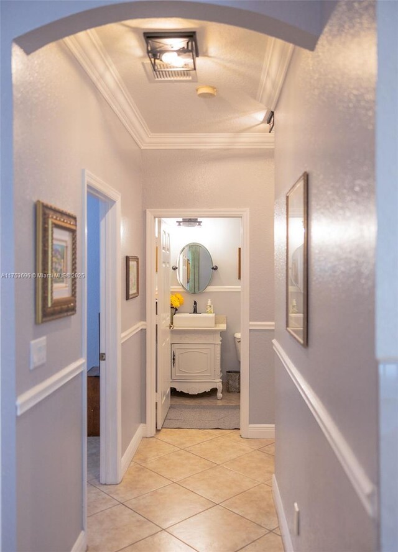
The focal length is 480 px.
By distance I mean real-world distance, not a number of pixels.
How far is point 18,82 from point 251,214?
2800 millimetres

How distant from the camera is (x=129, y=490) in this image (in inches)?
128

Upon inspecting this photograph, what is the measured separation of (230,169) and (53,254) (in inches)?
101

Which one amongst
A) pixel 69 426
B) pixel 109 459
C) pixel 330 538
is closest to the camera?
pixel 330 538

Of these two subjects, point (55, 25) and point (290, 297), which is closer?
point (55, 25)

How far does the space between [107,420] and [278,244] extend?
1681 mm

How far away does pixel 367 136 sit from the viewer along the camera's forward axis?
1.11 m

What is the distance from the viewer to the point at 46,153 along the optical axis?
201cm

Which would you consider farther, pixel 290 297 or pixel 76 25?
pixel 290 297

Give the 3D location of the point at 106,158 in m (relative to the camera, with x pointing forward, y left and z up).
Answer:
(3.07, 0.60, 0.76)

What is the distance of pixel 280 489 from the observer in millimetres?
2904

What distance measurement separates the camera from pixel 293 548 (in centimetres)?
229

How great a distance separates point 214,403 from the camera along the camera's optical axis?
5.36m

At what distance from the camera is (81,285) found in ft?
8.16

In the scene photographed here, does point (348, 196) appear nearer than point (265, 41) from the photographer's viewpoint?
Yes

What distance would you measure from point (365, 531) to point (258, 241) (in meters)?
3.30

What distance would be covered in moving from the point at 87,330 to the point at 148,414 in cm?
110

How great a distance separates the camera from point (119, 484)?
3.35m

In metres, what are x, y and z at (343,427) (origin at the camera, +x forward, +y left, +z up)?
(1.34, -0.40, -0.42)

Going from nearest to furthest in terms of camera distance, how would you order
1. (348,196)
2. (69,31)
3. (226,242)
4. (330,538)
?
(348,196), (330,538), (69,31), (226,242)

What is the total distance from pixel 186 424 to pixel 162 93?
3.04 metres

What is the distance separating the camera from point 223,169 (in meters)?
4.30

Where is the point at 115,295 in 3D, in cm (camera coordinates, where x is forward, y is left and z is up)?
(333, 58, -14)
